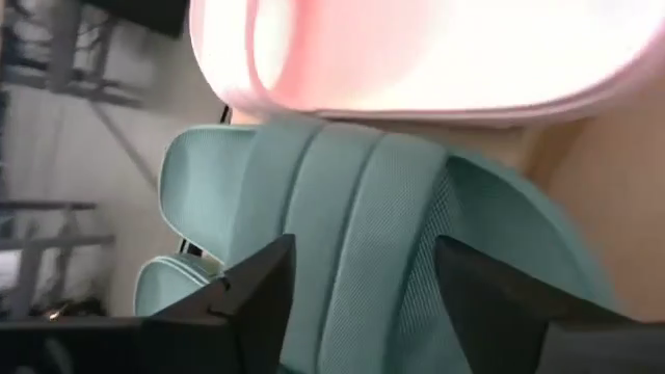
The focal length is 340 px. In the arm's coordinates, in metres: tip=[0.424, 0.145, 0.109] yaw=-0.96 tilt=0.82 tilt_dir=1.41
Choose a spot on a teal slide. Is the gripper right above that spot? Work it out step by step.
Teal slide: at (416, 229)
Spot straight below the gripper: (369, 249)
Error right in the image: about 0.016 m
Error up in the image: about 0.005 m
Image right, in the arm's axes = (cos(yaw), sin(yaw)) = (cos(-0.96), sin(-0.96)) = (0.574, -0.819)
Image up, in the arm's axes = (-sin(yaw), cos(yaw)) = (0.819, 0.574)
Move = error right * image right + error up * image up = 0.016 * (0.574, -0.819) + 0.005 * (0.819, 0.574) = (0.013, -0.010) m
Target = tip + move = (0.424, 0.145) + (0.013, -0.010) = (0.437, 0.135) m
Length of the move = sqrt(0.013^2 + (-0.010)^2) = 0.016 m
Lined up (within 0.02 m)? 0.016 < 0.02, so yes
